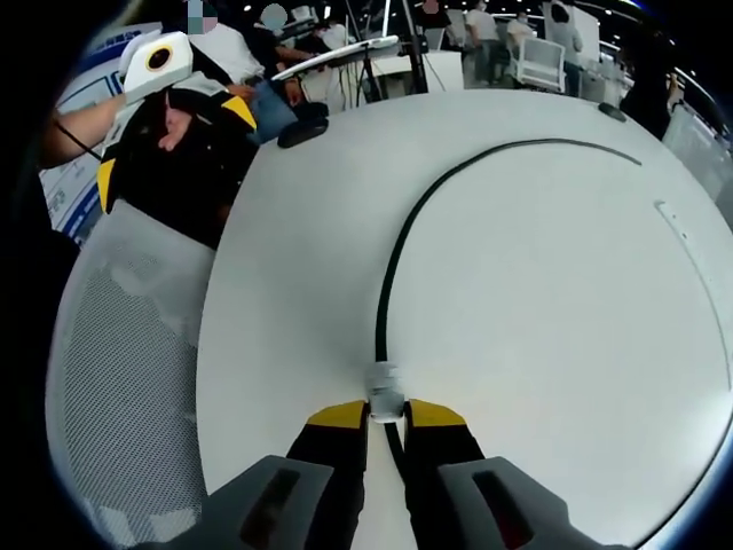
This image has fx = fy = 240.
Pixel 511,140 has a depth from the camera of 0.25 metres.
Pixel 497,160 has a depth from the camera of 0.23 metres.
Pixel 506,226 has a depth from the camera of 0.18 metres.
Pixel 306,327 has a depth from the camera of 0.17 metres.
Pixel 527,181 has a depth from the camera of 0.20 metres.
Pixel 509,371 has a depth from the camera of 0.12 metres.
